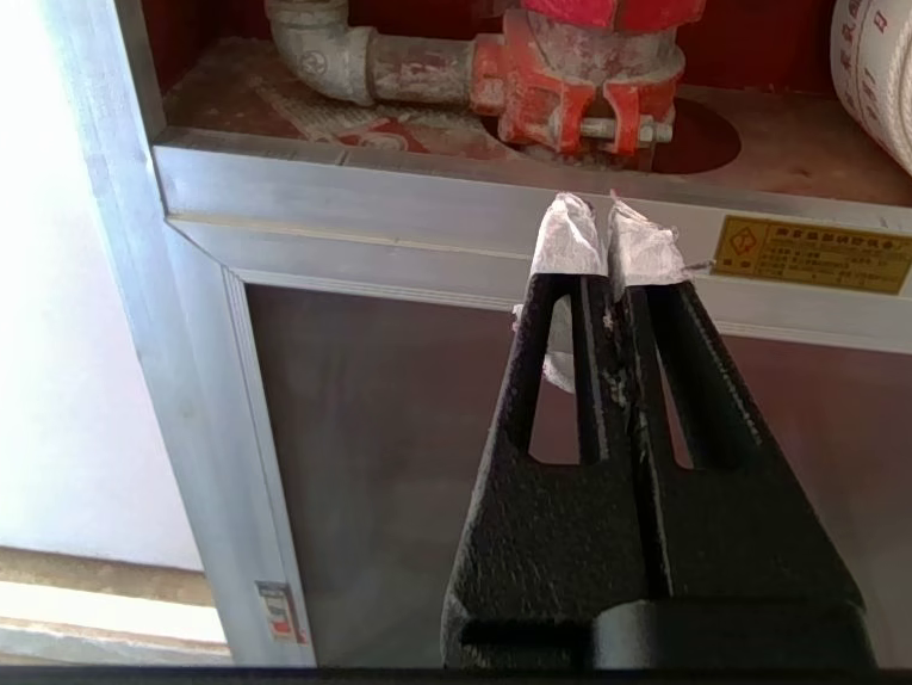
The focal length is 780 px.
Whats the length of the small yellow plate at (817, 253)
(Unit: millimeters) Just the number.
88

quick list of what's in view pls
black gripper, metal-framed cabinet, pipe, red fitting, yellow label, white roll

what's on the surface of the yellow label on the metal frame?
It has rows of small printed characters and a red diamond-shaped mark on the left.

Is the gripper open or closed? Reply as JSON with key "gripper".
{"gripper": "closed"}

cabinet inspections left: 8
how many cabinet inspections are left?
There are 8 cabinet inspections left.

